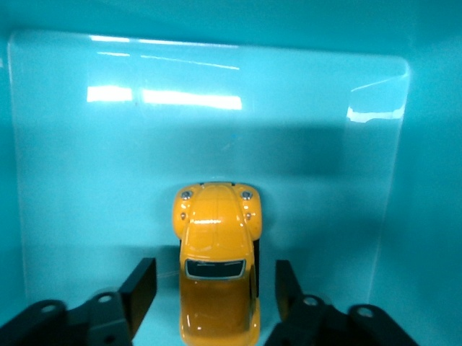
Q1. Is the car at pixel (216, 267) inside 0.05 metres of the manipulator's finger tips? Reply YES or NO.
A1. YES.

